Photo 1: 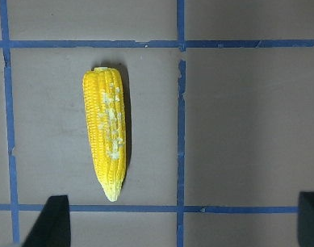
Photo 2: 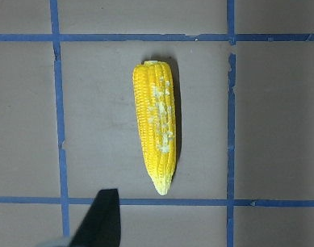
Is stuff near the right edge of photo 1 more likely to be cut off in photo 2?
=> yes
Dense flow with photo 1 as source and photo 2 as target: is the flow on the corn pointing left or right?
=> right
